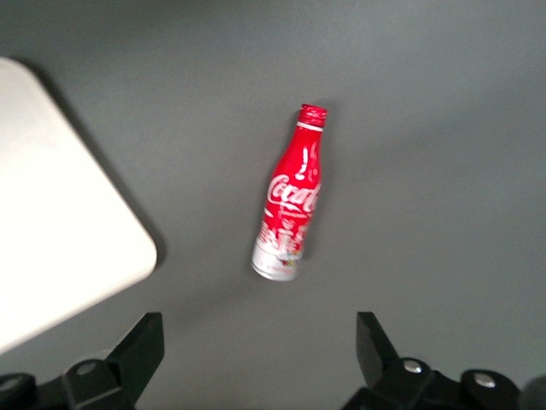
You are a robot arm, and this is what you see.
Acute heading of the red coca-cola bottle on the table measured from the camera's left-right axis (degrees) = 77
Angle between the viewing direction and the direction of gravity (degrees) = 18
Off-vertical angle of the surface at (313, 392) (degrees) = 90
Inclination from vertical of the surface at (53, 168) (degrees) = 89
